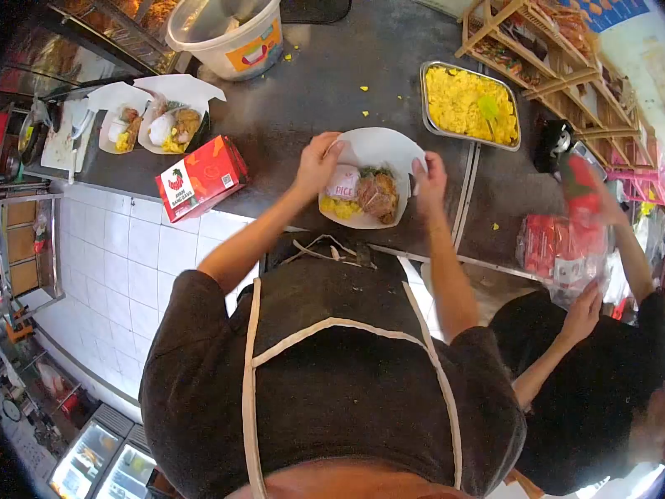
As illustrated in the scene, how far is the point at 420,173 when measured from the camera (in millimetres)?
446

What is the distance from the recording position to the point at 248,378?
0.169m

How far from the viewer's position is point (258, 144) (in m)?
0.544

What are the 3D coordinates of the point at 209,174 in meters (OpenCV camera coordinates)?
(-0.238, -0.141, 0.434)

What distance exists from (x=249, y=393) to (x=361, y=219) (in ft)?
1.438

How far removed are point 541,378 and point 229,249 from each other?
0.671 metres

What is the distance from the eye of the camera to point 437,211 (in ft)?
1.445

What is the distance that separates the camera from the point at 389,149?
506 millimetres

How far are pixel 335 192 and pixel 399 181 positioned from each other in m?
0.143

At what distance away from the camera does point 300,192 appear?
41.6 centimetres

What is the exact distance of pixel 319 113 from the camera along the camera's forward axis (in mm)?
541

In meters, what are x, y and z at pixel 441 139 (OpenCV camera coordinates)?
(0.273, -0.279, 0.561)

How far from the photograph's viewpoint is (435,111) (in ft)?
1.658

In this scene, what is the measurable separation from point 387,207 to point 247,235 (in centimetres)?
31.0

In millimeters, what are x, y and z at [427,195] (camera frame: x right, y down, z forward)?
(176, -102, 447)

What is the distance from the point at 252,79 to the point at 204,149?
0.254 metres

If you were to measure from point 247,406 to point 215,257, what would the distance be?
9.73 inches

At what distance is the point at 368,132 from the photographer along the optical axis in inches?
19.15
